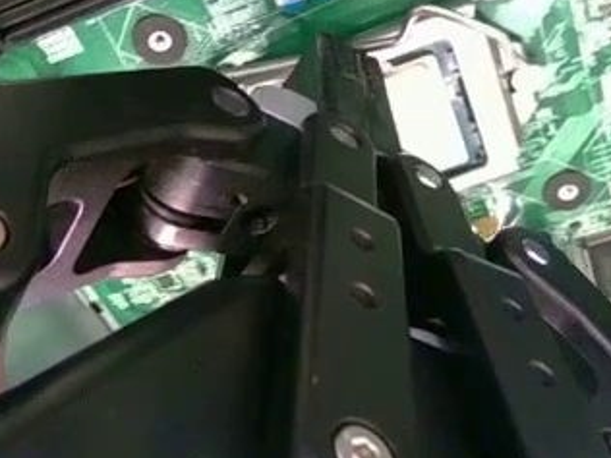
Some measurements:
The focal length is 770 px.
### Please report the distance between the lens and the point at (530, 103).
Looking through the camera, the point at (530, 103) is about 175 millimetres away.

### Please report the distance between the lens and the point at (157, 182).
Looking through the camera, the point at (157, 182) is about 109 millimetres away.

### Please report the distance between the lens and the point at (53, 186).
Looking through the camera, the point at (53, 186) is about 88 millimetres away.

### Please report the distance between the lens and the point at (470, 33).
Looking through the camera, the point at (470, 33) is about 160 millimetres away.

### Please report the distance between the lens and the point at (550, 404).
Looking through the camera, the point at (550, 404) is about 84 millimetres away.

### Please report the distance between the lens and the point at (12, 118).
Looking through the camera, the point at (12, 118) is about 87 millimetres away.

